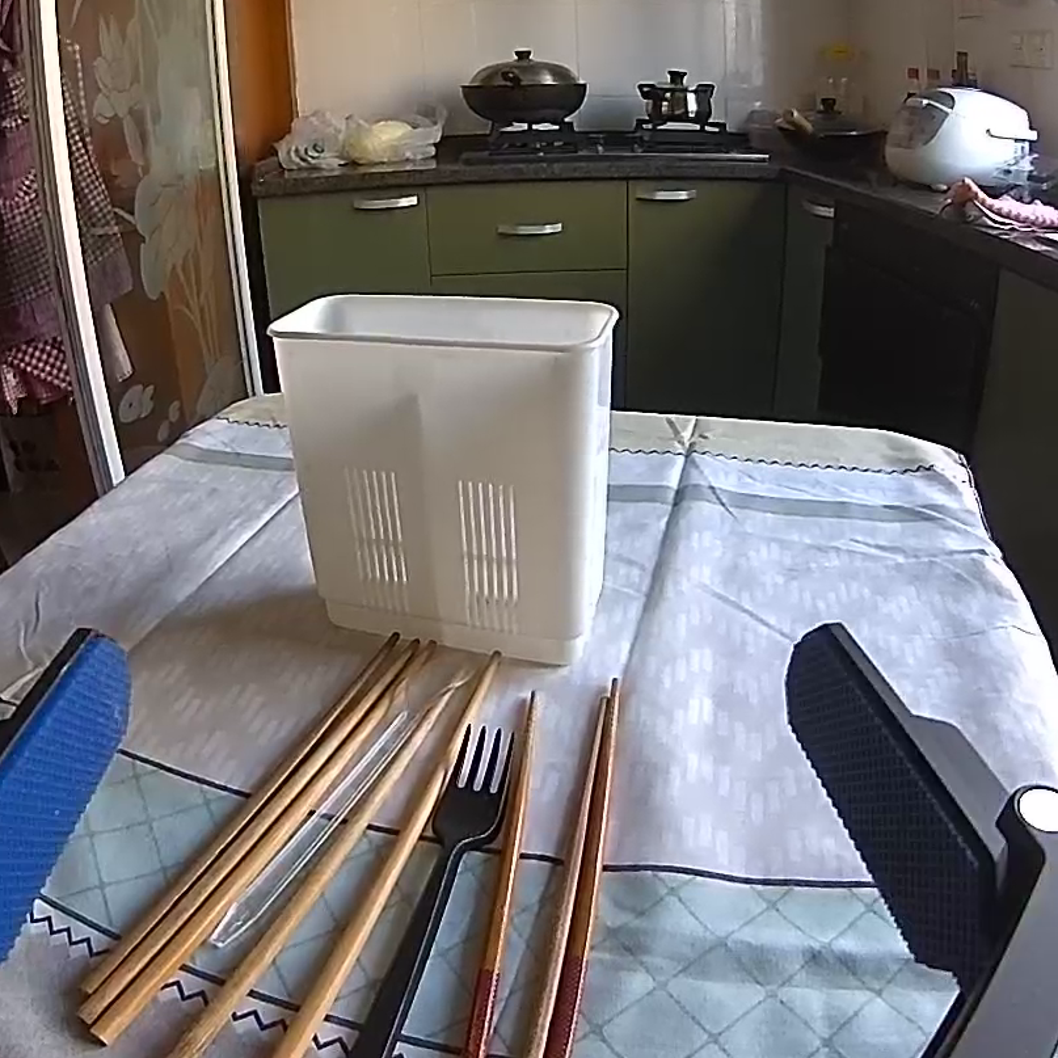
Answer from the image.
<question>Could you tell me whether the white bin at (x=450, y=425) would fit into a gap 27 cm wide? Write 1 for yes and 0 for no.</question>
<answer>1</answer>
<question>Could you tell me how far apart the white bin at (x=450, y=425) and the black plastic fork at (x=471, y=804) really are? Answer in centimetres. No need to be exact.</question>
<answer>Roughly 15 cm in a straight line.</answer>
